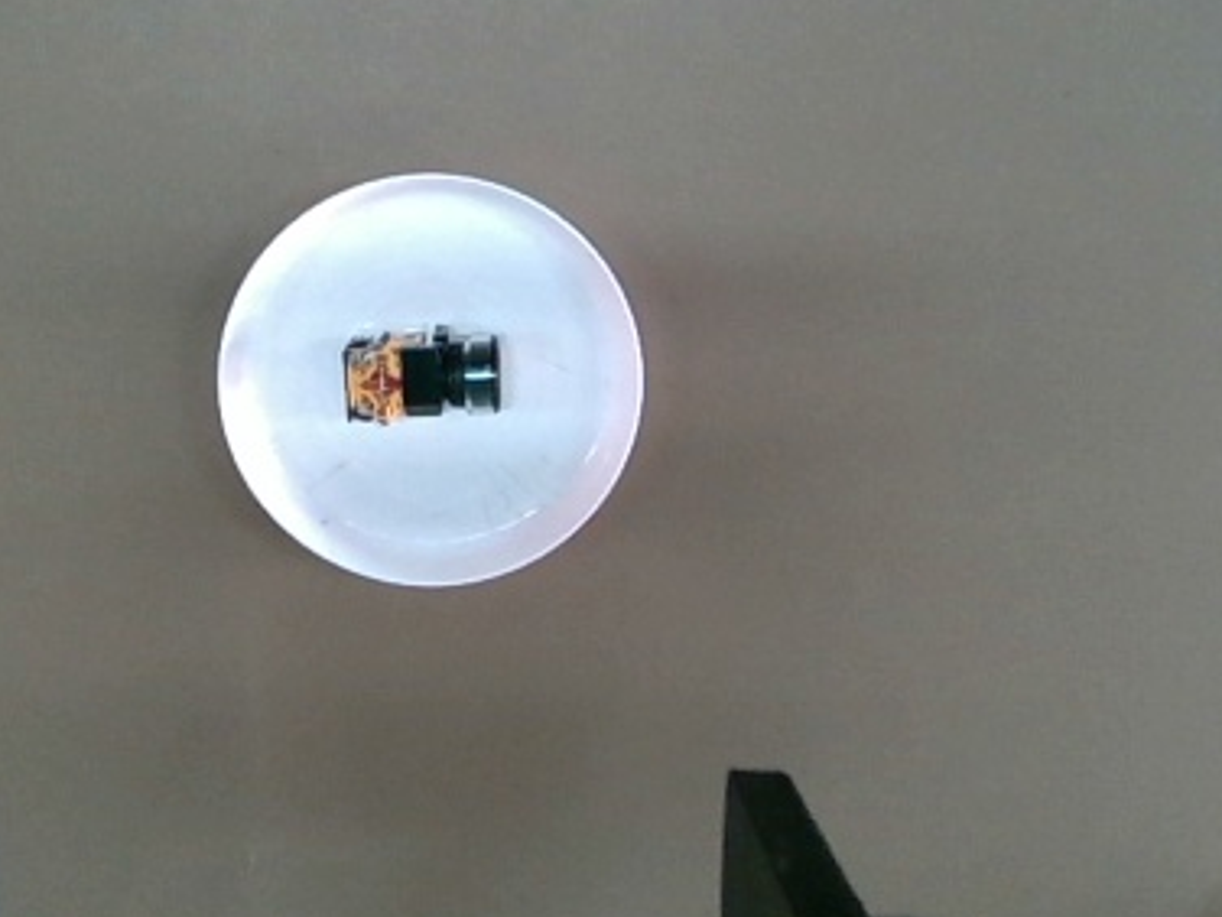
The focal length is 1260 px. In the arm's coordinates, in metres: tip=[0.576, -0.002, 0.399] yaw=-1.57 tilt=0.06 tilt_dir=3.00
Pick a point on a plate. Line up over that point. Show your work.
Plate: pixel (453, 499)
Where the gripper would land: (424, 317)
Gap right in the picture ≈ 0.012 m
Gap up in the picture ≈ -0.083 m
Picture right, in the arm's axes = (cos(yaw), sin(yaw)) = (cos(-1.57), sin(-1.57)) = (0.001, -1.000)
Picture up, in the arm's axes = (-sin(yaw), cos(yaw)) = (1.000, 0.001)
Move = gap right * picture right + gap up * picture up = 0.012 * (0.001, -1.000) + (-0.083) * (1.000, 0.001) = (-0.083, -0.012) m
New position = tip + move = (0.576, -0.002) + (-0.083, -0.012) = (0.493, -0.014) m
Distance to move = sqrt((-0.083)^2 + (-0.012)^2) = 0.084 m
Lined up to begin with (within 0.02 m)? 0.084 >= 0.02, so no
